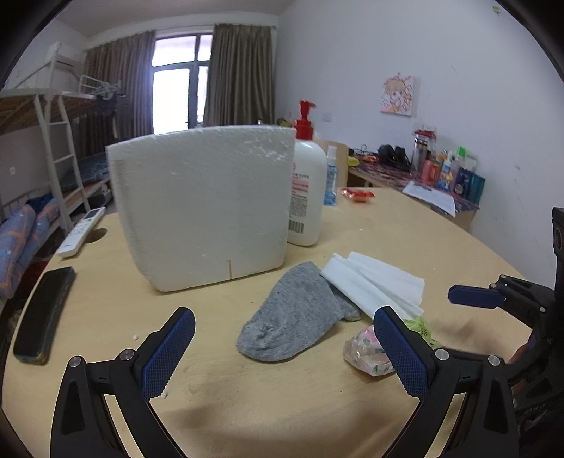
How long would a straight line from the red wrapper located at (358,195) to the white pump bottle located at (308,197) be? Answer: 10.6 inches
Is the red wrapper located at (358,195) out past 9.7 inches from the camera? Yes or no? Answer: yes
Please tell me the depth of point (413,184) as seen from the camera. Answer: 30.7 inches
what depth is the table located at (282,405) at Answer: 5.0 inches
